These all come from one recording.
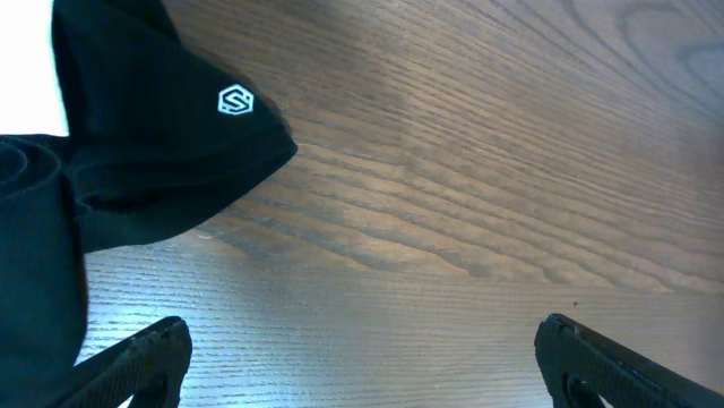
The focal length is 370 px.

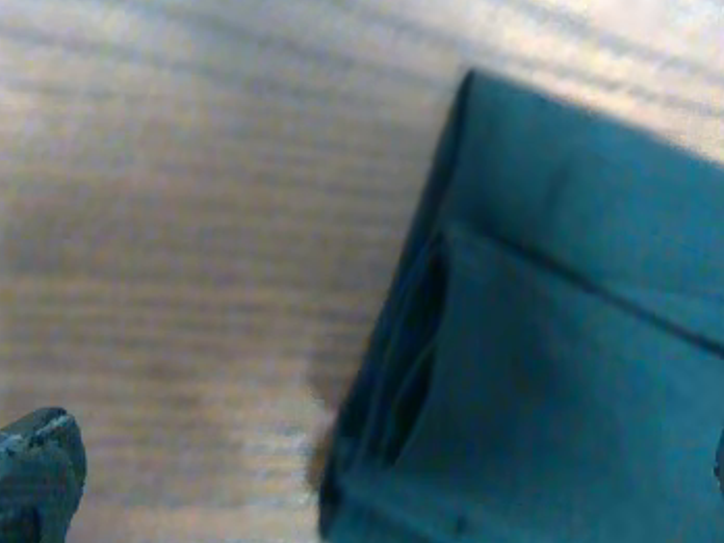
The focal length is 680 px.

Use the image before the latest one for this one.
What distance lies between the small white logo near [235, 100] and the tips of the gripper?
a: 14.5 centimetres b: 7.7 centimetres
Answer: a: 14.5 centimetres
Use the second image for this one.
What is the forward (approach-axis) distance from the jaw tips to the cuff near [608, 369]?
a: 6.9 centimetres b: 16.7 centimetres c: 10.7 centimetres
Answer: a: 6.9 centimetres
